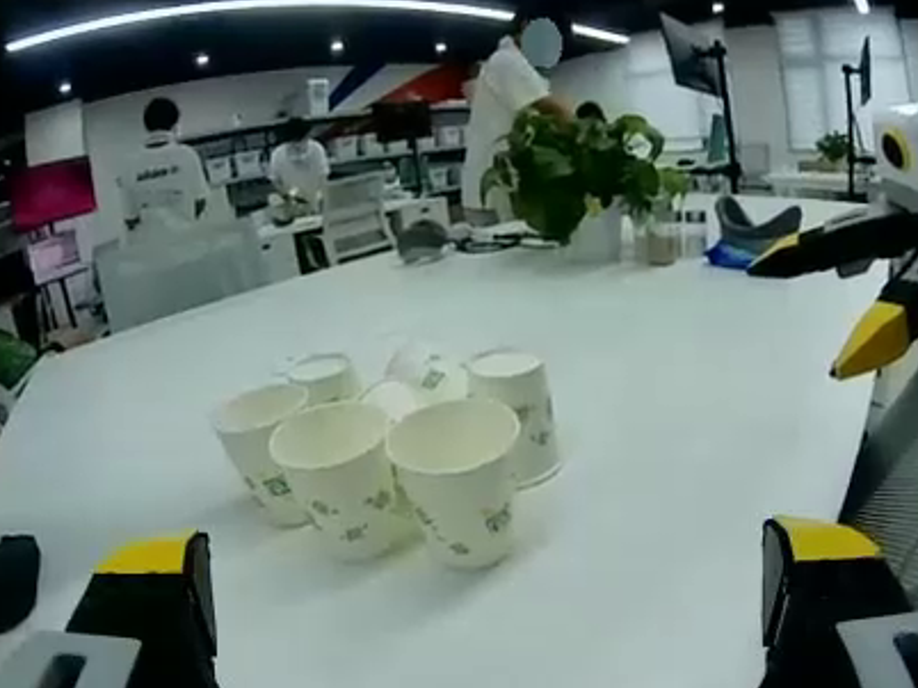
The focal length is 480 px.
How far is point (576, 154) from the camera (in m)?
0.836
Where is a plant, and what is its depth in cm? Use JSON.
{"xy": [560, 170], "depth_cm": 81.5}
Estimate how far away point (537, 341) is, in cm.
59.0
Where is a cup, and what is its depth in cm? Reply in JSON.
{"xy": [451, 451], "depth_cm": 28.3}
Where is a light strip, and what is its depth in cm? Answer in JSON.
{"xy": [256, 1], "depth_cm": 299.4}
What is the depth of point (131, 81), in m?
3.463
